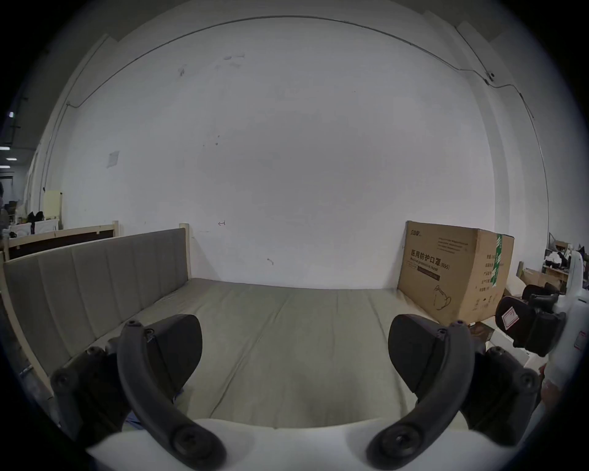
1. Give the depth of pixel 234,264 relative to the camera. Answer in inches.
43.3
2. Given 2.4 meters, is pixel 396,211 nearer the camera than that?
Yes.
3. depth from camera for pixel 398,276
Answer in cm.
111.2
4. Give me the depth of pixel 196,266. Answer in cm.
109.4
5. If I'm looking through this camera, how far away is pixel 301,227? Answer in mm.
1071
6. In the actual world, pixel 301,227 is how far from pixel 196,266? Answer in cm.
78.2
